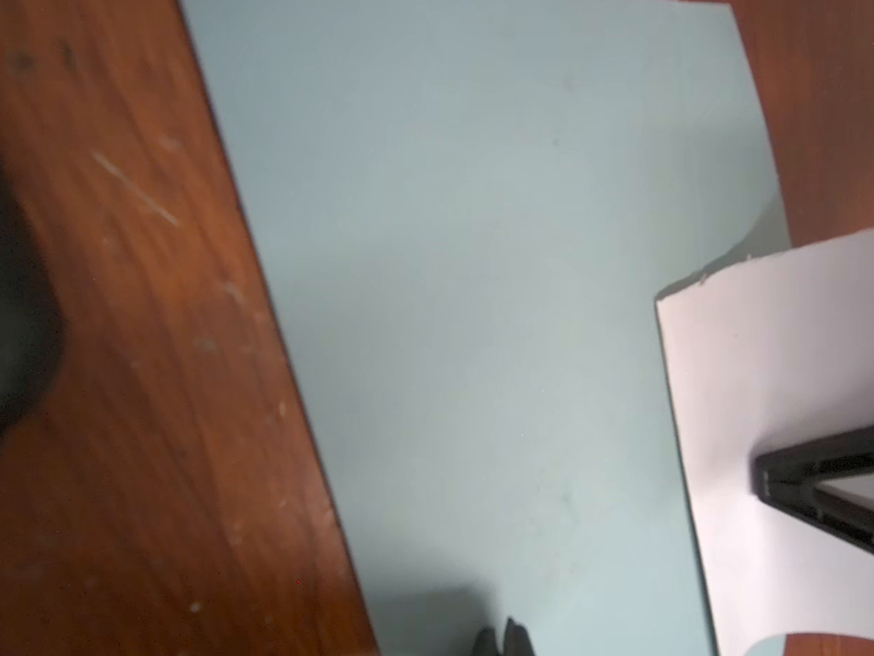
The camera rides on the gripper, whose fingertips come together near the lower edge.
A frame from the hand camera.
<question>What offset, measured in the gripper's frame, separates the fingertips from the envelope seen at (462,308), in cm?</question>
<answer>Left 1 cm, up 6 cm and forward 3 cm</answer>
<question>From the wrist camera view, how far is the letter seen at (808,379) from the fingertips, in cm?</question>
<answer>Approx. 11 cm</answer>
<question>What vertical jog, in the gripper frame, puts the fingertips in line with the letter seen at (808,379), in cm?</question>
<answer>Up 3 cm</answer>
